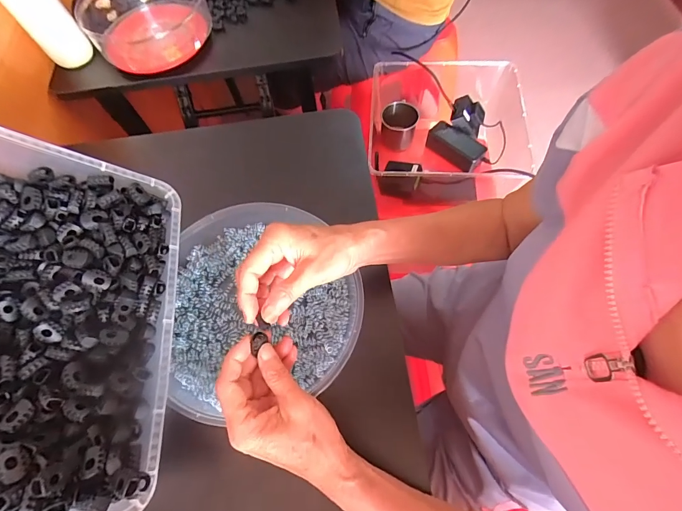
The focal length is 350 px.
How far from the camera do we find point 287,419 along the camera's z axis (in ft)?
0.864

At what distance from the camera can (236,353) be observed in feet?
0.916

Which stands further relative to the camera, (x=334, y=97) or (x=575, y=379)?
(x=334, y=97)

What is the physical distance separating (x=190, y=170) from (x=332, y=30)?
361 millimetres

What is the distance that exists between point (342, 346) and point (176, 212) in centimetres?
22.6

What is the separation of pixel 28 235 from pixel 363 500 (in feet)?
1.170

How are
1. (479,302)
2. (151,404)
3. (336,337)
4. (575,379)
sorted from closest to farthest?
(575,379) → (151,404) → (336,337) → (479,302)

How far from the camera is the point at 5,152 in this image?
300 millimetres

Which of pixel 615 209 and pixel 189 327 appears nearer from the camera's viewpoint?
pixel 615 209

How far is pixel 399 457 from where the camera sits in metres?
0.570

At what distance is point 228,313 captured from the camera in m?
0.395

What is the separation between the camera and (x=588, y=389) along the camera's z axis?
23.1 cm

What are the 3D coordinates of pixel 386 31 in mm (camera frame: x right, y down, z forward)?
(114, -564, 872)

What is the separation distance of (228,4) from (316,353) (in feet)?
2.154

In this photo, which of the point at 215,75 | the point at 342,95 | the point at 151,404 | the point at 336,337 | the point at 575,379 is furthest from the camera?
the point at 342,95

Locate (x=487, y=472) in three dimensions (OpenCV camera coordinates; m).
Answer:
(0.195, 0.289, 0.468)

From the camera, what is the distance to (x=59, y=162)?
12.54 inches

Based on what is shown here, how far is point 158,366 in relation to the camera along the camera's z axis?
0.309 meters

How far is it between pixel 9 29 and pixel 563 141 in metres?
0.779

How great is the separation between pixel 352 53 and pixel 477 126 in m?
0.378

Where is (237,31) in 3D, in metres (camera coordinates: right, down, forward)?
(-0.187, -0.405, 0.626)

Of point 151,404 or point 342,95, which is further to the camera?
point 342,95

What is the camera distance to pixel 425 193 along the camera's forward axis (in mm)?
744
